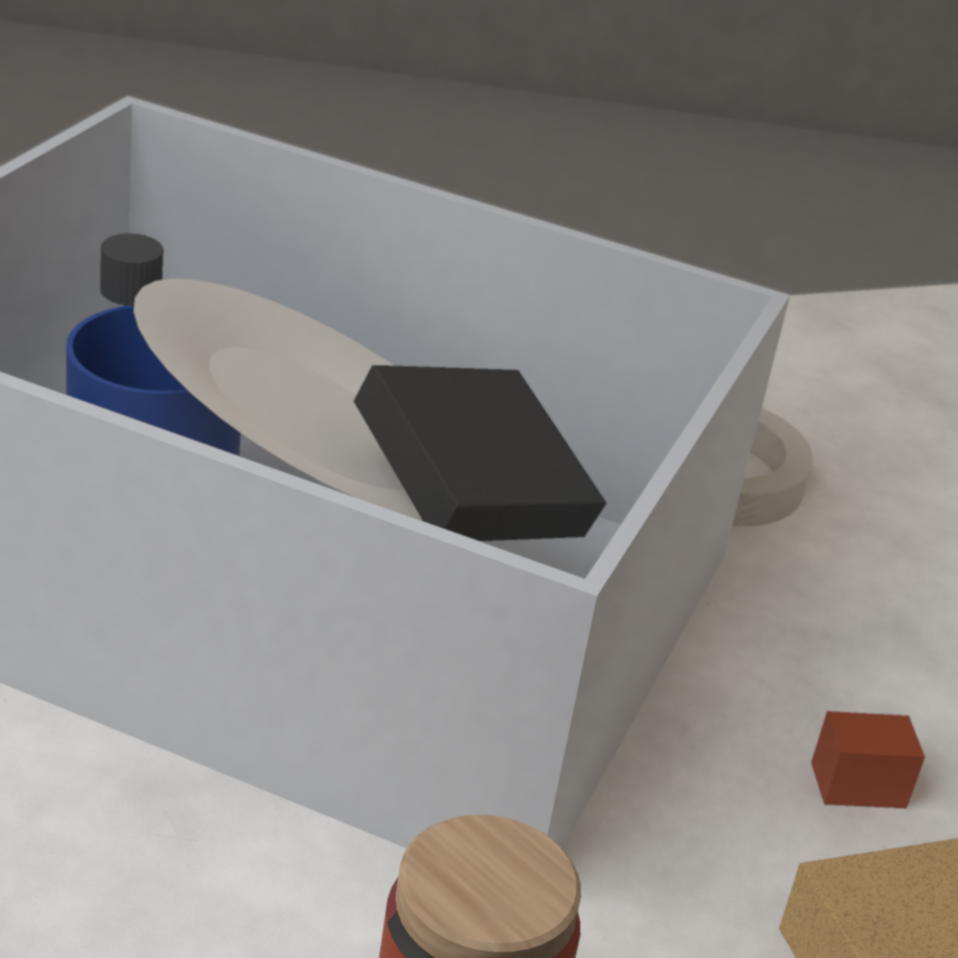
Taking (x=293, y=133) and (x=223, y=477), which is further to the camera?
(x=293, y=133)

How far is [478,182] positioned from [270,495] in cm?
222.1

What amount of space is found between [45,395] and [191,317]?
0.14 m

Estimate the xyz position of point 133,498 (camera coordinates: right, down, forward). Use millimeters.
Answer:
(-148, 8, 772)

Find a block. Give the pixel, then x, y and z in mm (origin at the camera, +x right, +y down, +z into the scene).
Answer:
(867,760), at (184, 133, 853)

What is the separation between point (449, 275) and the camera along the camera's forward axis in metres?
1.00

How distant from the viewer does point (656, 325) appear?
3.173 ft

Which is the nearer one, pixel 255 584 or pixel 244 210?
pixel 255 584

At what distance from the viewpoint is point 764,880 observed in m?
0.82

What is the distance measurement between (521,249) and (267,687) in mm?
307

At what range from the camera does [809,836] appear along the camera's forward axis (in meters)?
0.85

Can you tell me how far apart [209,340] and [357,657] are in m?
0.21

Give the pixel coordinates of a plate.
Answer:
(273, 380)

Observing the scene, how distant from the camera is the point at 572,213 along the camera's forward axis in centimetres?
285.5

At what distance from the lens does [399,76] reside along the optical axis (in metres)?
3.24

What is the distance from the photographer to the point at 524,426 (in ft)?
2.84

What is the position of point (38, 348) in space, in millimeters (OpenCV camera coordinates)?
(-250, -74, 1023)

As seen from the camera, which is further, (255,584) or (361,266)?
(361,266)

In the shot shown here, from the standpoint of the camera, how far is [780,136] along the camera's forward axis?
10.614ft
